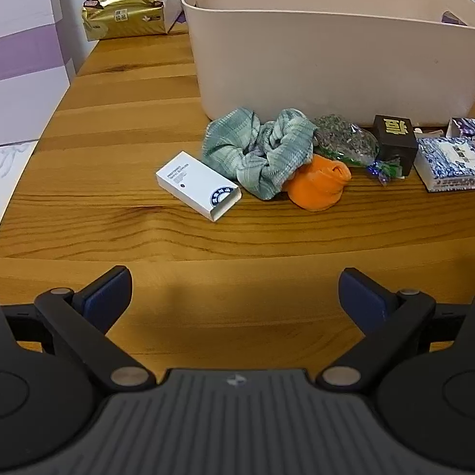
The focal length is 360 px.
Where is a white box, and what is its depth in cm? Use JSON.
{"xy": [197, 184], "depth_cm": 26.1}
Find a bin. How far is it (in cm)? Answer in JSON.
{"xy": [333, 64], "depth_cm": 25.5}
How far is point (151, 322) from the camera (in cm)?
20.4
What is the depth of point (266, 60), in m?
0.257
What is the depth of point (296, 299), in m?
0.212
